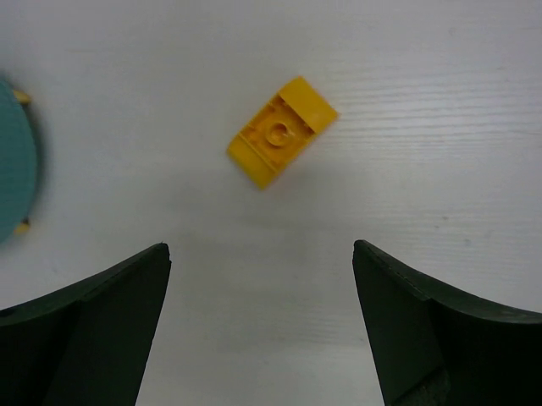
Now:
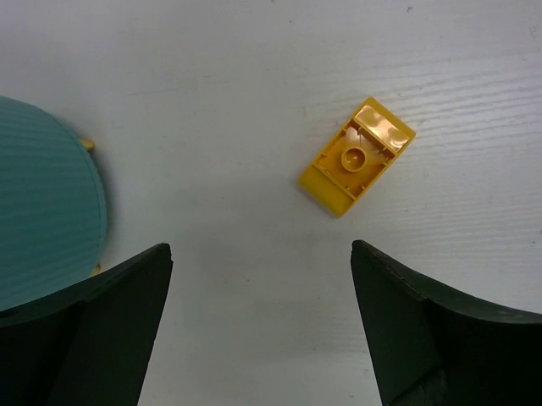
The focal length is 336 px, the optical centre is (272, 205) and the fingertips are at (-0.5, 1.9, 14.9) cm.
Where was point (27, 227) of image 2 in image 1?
out of view
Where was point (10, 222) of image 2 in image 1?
out of view
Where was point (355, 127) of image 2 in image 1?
[281, 102]
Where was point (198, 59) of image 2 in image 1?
[142, 23]
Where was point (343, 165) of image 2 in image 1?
[268, 139]
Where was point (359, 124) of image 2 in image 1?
[284, 100]
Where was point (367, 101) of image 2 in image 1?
[295, 80]
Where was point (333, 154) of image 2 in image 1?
[260, 128]
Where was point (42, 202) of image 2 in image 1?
out of view
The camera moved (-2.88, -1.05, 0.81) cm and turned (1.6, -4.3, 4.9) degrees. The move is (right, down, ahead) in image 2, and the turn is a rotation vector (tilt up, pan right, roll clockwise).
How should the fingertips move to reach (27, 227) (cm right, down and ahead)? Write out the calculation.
Same point in image 1: out of view, so can't triangulate
Estimated depth ≈ 15.7 cm
Right of the camera ≈ -11.6 cm
Down from the camera ≈ 1.1 cm
Offset = (right, down, depth) - fingertips = (-11.6, 1.1, 15.7) - (-0.5, 1.9, 14.9) = (-11.1, -0.8, 0.8) cm
If I closed now, would that point be between the fingertips? no
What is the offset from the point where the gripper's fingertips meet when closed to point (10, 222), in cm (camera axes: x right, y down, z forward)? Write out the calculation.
Same point in image 1: out of view, so can't triangulate
Estimated depth ≈ 14.9 cm
Right of the camera ≈ -11.8 cm
Down from the camera ≈ 0.7 cm
Offset = (right, down, depth) - fingertips = (-11.8, 0.7, 14.9) - (-0.5, 1.9, 14.9) = (-11.3, -1.2, 0.0) cm
If I closed now, would that point be between the fingertips? no
